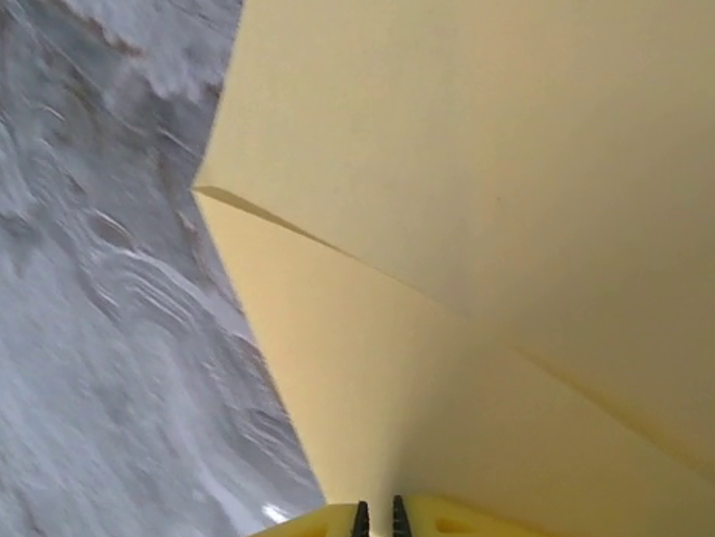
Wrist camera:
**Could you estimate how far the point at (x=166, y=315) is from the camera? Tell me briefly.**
About 0.119 metres from the camera.

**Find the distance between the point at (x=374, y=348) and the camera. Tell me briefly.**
About 0.090 metres from the camera.

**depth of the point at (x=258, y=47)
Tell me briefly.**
0.094 metres, roughly.

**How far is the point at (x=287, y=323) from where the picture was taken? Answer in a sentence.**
It's 0.100 metres away.

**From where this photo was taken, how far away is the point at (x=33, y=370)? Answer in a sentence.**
The depth is 0.156 metres.

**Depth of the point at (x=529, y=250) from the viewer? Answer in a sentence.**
It's 0.074 metres away.

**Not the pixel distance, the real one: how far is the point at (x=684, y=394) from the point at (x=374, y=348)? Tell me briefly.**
Approximately 0.042 metres.

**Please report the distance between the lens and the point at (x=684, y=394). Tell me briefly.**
0.066 metres or so.

